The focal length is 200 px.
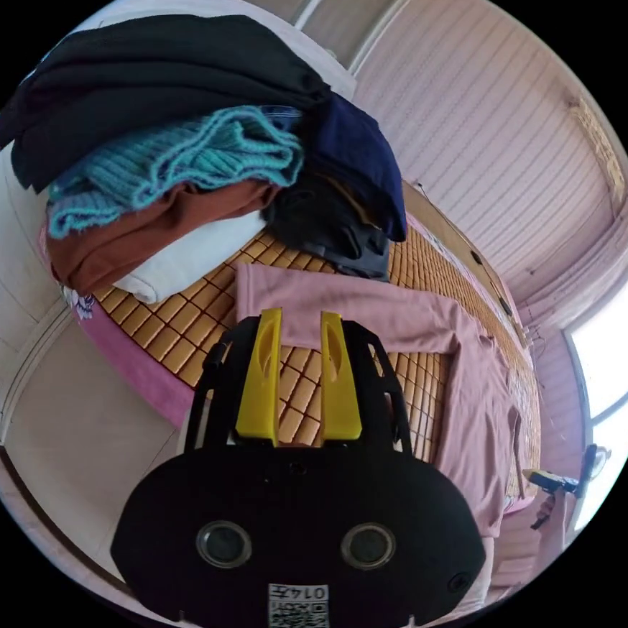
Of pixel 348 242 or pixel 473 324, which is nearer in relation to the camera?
pixel 348 242

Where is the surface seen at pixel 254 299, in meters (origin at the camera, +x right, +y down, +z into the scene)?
(-0.081, -0.020, 0.269)

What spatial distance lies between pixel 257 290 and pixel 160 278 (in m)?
0.131

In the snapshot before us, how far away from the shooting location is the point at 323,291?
1.091 feet

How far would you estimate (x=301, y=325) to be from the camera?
0.288 meters

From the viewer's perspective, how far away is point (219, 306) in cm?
25.4

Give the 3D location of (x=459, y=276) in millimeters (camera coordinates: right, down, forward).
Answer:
(681, -167, 797)

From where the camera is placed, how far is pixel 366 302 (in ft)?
1.199

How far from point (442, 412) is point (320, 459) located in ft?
1.474

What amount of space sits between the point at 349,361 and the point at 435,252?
90.9 centimetres

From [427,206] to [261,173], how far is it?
165.2 cm

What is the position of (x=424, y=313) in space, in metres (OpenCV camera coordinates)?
(0.268, 0.000, 0.452)

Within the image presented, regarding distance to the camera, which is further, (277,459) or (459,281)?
(459,281)

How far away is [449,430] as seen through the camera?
33.0cm

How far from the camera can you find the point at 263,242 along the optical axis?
342 millimetres

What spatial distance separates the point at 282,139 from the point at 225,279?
0.198 metres

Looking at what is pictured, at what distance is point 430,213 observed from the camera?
4.033 ft

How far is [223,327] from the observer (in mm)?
243

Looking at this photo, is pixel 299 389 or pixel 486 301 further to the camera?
pixel 486 301

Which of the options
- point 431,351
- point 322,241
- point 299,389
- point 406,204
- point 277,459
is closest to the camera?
point 277,459

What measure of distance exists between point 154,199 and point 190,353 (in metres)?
0.173

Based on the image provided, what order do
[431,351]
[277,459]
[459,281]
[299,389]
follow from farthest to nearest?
[459,281] > [431,351] > [299,389] > [277,459]

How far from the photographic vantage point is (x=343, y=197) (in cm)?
27.7
